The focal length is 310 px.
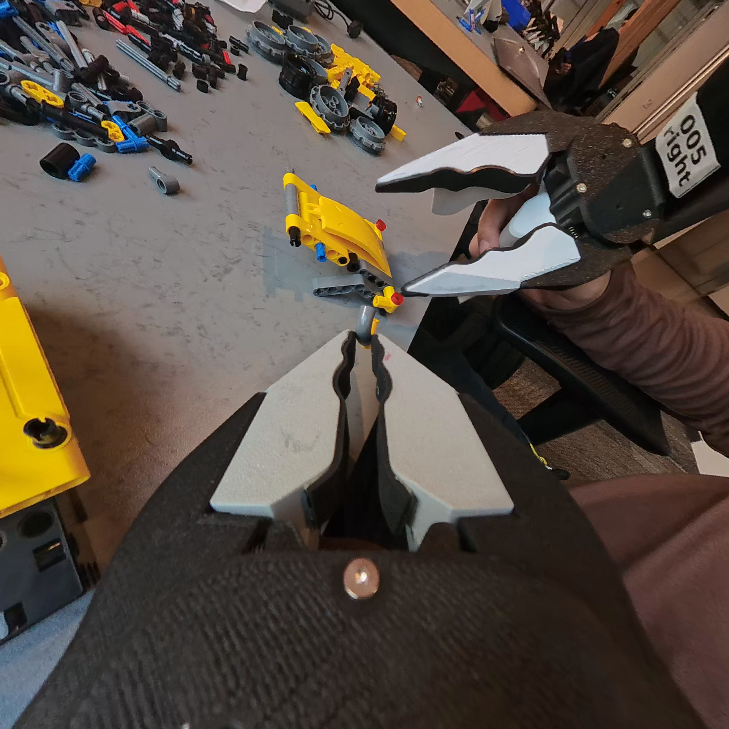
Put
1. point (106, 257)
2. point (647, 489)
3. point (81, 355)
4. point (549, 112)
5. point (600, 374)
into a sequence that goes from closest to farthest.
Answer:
point (81, 355), point (106, 257), point (549, 112), point (647, 489), point (600, 374)

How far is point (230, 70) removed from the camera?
25.0 centimetres

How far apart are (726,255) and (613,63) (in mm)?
3155

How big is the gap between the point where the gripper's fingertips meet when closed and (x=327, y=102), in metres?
0.26

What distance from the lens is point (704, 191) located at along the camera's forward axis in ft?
0.51

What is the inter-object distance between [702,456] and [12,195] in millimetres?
3275

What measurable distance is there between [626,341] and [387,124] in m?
0.32

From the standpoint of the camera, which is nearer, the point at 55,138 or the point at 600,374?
the point at 55,138

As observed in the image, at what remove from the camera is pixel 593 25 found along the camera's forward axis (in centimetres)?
439.3

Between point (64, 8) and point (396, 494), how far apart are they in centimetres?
32.8

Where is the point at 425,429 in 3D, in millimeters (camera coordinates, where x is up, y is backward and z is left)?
(-18, -83, -17)

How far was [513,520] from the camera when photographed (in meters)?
0.06

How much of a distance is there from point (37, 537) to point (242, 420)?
51 mm

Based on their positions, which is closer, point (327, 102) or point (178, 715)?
point (178, 715)

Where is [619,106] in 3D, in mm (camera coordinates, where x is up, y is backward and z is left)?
(3946, -4678, -3900)

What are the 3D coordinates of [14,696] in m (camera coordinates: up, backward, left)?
(-0.080, -0.074, 0.085)

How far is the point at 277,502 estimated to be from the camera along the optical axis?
2.55 inches

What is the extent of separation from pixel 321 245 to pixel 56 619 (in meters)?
0.16

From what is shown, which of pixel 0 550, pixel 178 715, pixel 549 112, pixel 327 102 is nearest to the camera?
pixel 178 715

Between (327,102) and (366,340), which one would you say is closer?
(366,340)

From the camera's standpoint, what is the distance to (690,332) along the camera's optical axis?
278mm

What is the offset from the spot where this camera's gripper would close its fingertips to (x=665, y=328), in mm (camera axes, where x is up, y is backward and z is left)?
(18, -123, -271)

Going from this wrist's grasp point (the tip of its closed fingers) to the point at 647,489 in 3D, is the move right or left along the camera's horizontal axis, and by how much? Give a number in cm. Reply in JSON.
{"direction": "right", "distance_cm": 20.0}

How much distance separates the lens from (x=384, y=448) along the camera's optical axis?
77 millimetres

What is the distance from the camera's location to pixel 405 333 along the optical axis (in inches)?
8.10

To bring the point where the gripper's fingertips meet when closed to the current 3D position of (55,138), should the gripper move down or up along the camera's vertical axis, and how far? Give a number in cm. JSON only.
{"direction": "up", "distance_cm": 9.5}

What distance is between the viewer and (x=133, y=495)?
0.335ft
